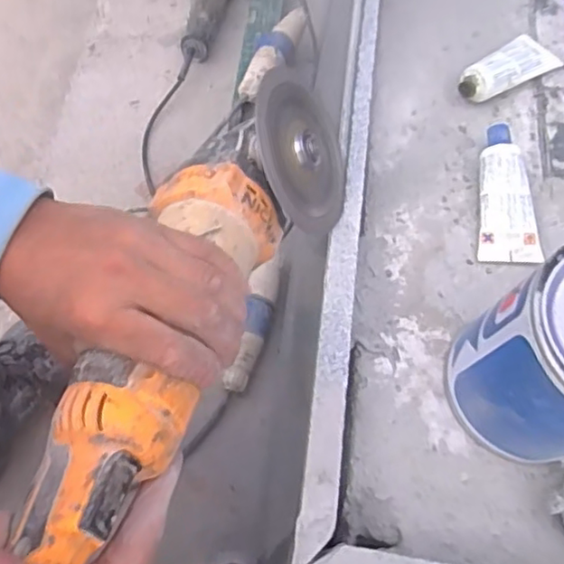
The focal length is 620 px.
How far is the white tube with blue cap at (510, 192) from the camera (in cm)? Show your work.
Edges: (507, 123), (503, 263)
Real size ≈ 10.5 cm
Apparent size = √((507 - 503)² + (263 - 123)²) = 140 px
Distance from the camera = focal length · real size / apparent size = 620 · 10.5 / 140 = 46.5 cm
